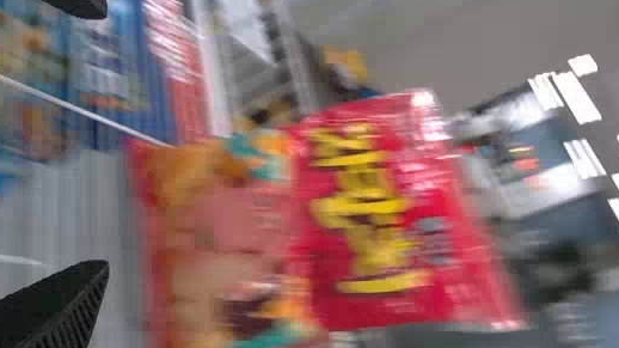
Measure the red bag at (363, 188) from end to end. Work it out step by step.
True span ≈ 15.4 cm
Edges: (331, 109), (417, 321)
Span in pixels = √((417 - 331)² + (321 - 109)²) = 229 px
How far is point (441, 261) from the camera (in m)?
0.276
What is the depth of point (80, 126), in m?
0.409
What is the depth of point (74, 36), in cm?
43.0
